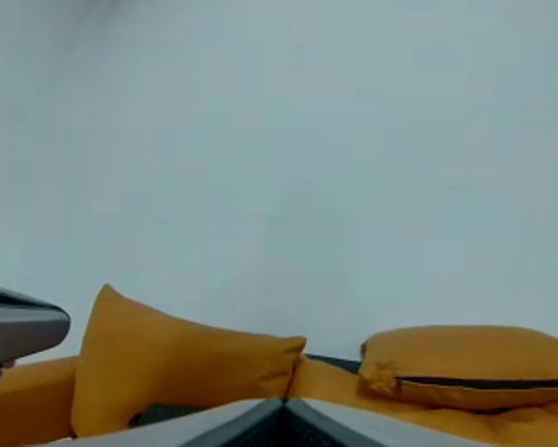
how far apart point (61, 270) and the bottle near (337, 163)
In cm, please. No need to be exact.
Not visible.
Quick one: depth of point (393, 280)? In cm, please. No need to be exact.
49
I'd like the distance from the camera to point (370, 225). In cm, please. No need to be exact.
53
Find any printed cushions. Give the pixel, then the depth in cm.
Printed cushions not found.
